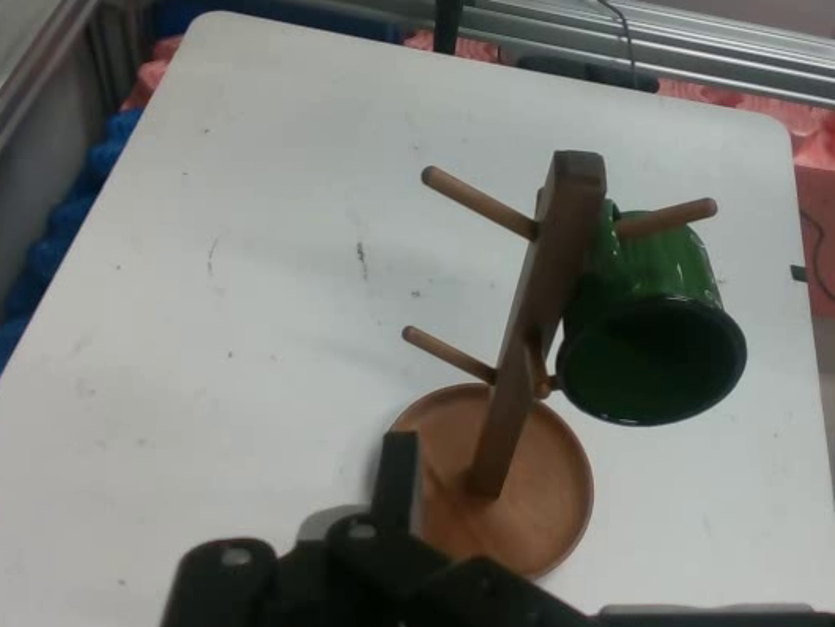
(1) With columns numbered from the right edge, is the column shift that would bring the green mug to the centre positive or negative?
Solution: Positive.
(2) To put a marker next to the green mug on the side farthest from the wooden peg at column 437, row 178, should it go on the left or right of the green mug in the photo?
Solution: Right.
